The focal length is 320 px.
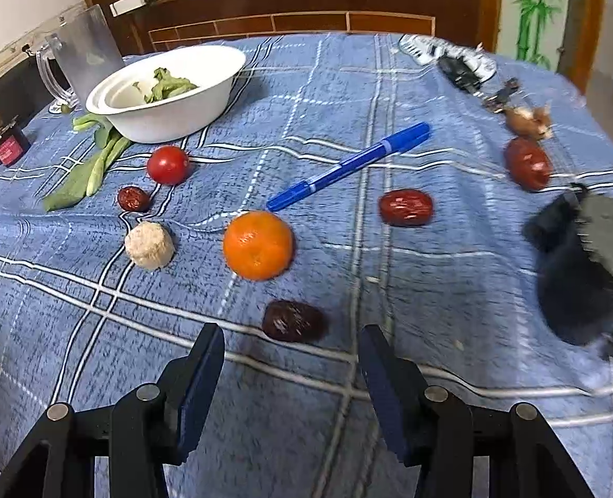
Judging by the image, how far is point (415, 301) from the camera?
14.4cm

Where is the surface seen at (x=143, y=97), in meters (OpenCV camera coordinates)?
(-0.168, -0.159, 0.275)

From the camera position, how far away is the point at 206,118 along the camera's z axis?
0.245 m

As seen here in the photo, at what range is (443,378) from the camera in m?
0.118

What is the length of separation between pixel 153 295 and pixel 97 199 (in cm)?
12.4

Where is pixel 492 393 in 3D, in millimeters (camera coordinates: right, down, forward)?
(81, 62, 111)

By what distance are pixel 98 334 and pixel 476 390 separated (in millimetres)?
195

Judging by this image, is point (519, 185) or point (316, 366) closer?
point (316, 366)

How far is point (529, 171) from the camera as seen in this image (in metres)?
0.168

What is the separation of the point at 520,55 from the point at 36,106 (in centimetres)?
166.4

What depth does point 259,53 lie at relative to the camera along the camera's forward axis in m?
0.353

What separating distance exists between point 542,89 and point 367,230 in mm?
300

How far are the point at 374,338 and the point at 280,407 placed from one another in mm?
54

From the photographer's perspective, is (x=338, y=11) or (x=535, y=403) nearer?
(x=535, y=403)

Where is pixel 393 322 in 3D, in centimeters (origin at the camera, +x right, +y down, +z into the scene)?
(4.0, 3.3, 14.0)

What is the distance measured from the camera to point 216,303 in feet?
0.516

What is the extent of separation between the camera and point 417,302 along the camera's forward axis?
14.4 centimetres

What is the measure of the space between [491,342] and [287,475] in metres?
0.105

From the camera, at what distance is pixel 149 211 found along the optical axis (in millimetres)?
202

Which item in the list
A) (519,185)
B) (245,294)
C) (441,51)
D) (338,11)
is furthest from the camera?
(338,11)

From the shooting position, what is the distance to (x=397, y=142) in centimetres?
20.9

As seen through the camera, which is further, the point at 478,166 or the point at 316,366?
the point at 478,166

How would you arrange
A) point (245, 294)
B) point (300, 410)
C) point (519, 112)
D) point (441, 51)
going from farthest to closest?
point (441, 51) → point (519, 112) → point (245, 294) → point (300, 410)
